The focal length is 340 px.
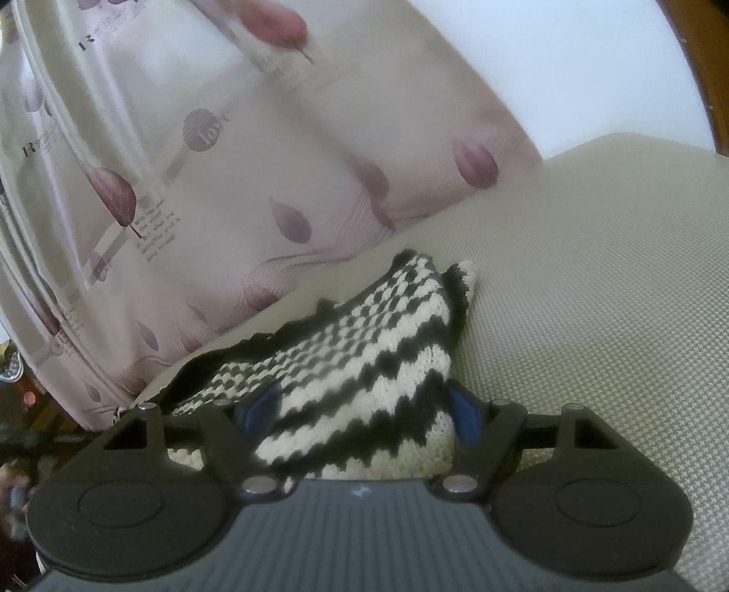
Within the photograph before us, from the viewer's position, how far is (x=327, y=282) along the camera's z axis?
0.512 meters

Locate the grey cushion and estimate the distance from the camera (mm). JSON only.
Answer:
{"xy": [592, 273], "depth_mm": 182}

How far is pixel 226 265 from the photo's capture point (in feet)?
1.907

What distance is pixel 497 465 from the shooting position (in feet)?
0.200

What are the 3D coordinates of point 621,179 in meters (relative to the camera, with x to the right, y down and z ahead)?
(0.257, -0.123, 0.245)

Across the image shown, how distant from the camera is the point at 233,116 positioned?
45.1 cm

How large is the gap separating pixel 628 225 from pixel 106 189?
0.732 m

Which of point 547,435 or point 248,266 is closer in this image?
point 547,435

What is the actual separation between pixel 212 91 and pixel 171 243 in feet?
0.912

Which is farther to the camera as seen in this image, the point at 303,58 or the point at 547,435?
the point at 303,58

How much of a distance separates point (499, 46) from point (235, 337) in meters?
0.642

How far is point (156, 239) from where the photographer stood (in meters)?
0.532

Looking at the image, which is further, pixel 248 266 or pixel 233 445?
pixel 248 266

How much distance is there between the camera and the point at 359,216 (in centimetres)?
51.6

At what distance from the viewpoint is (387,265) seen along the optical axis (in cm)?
41.5

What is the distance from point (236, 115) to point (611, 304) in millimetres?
535

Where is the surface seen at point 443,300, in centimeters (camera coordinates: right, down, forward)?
(4.8, -0.2, 19.5)

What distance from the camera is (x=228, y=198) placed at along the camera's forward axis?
0.525 metres
